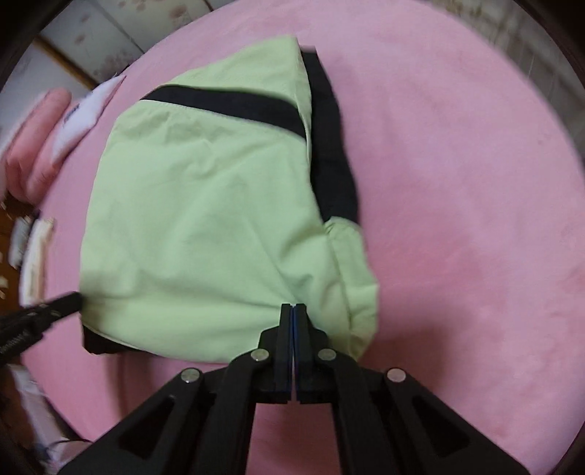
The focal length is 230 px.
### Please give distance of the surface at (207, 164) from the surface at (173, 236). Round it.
Somewhere around 0.05 metres.

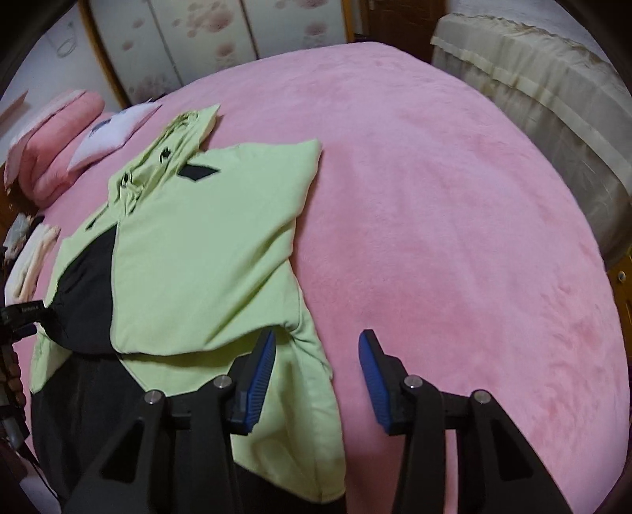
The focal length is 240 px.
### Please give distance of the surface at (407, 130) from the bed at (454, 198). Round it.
Somewhere around 0.13 metres.

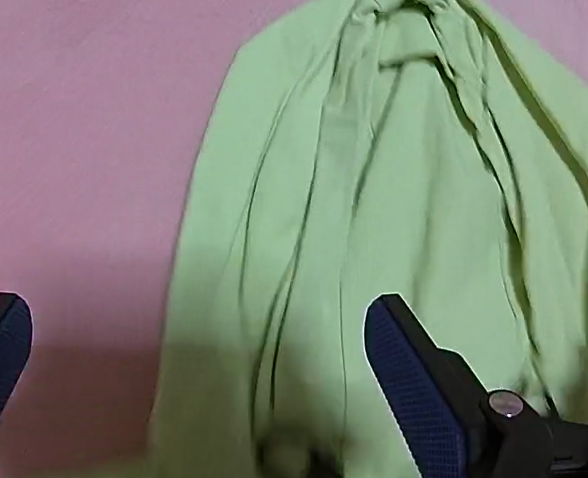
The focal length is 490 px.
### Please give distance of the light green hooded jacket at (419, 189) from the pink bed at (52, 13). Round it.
Somewhere around 0.22 metres.

